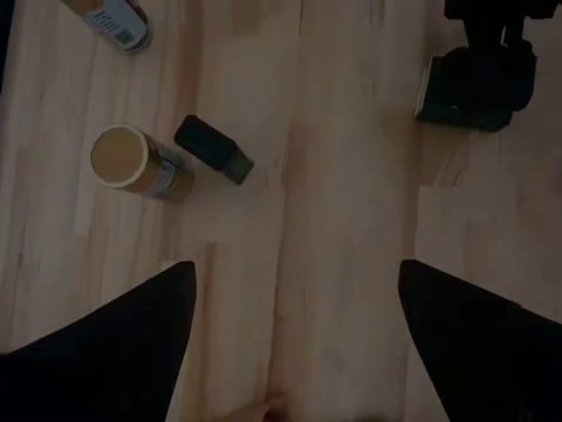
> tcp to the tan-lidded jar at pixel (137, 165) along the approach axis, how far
around 22.6 cm
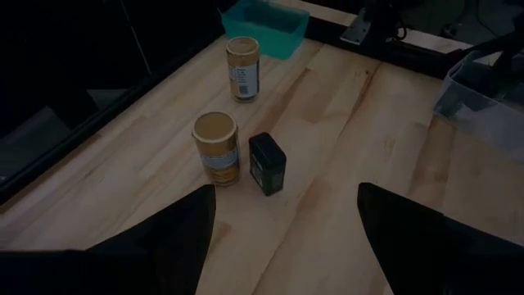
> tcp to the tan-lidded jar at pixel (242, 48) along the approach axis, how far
around 39.6 cm
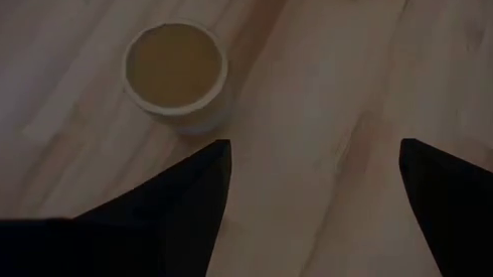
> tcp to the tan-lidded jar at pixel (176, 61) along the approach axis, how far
around 8.3 cm
